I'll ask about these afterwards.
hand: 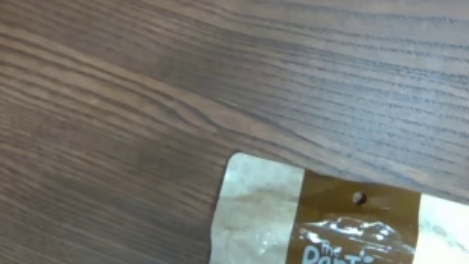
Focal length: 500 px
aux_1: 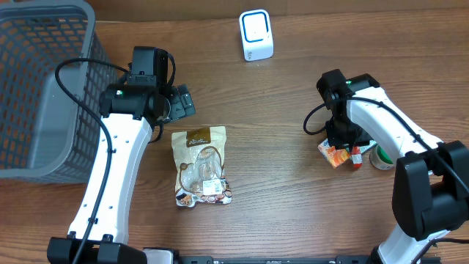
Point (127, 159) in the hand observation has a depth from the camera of 29.4 cm.
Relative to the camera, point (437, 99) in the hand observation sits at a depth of 28.0 cm.
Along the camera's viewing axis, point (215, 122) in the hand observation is 29.0 cm out.
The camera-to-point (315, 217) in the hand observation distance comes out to 26.9 cm.
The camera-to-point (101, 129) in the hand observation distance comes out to 29.5 cm.
